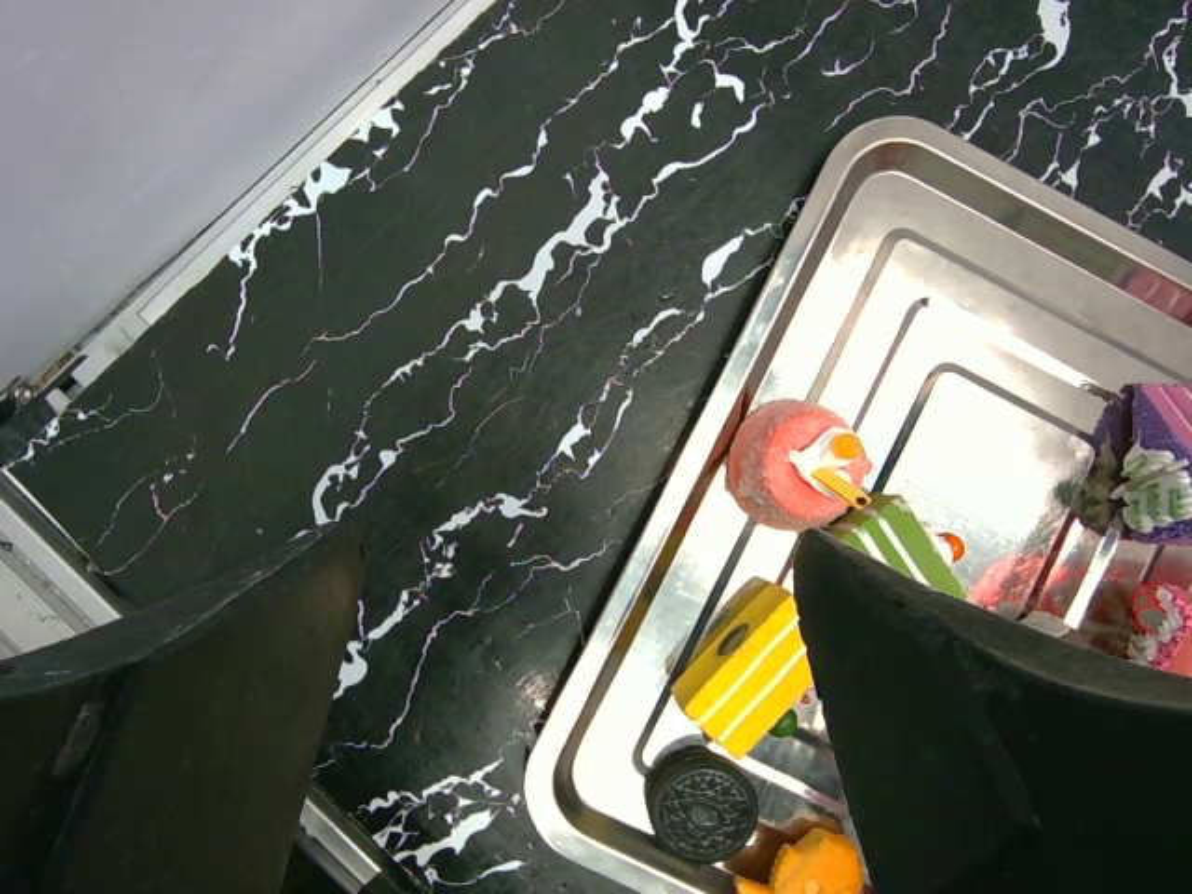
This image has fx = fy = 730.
Question: If you were moving the silver tray near column 945, row 302 instead, would you move it right or left, as the camera sees it, to put it dead centre?
Answer: left

Question: Should the operator aim the camera further right or left to push the silver tray near column 945, row 302 out of the frame sooner?
Answer: left

